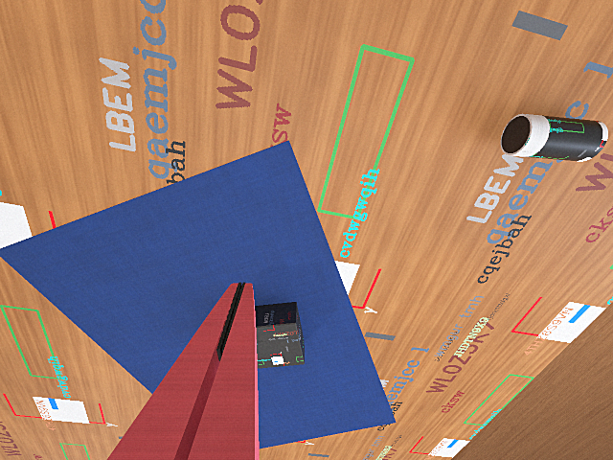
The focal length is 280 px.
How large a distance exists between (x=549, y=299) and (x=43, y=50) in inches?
17.57

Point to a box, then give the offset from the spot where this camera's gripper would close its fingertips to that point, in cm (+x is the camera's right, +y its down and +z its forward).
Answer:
[279, 335], offset (0.6, 6.8, 11.8)

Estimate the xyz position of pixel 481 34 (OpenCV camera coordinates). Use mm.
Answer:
(104, -117, 167)

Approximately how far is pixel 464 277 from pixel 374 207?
0.382ft

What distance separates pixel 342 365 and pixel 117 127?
1.019 ft

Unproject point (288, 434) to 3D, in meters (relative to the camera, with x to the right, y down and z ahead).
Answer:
(-0.025, 0.290, 0.397)

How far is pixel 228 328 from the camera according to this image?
112mm

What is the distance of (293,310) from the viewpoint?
26.1 centimetres

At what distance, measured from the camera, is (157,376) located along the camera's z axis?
0.326m

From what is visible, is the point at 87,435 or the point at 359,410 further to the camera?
the point at 87,435

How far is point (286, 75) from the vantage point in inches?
6.93

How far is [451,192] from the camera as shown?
0.711ft

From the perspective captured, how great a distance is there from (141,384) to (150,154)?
28.8 centimetres

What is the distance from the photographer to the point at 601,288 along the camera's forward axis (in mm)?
269

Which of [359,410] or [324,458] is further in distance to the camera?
[324,458]

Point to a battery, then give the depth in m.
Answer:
[554,137], 0.172 m

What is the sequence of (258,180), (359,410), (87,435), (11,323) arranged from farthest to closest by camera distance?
(87,435), (359,410), (11,323), (258,180)

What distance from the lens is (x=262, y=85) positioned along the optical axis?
0.587 ft

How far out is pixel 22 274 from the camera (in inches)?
9.85
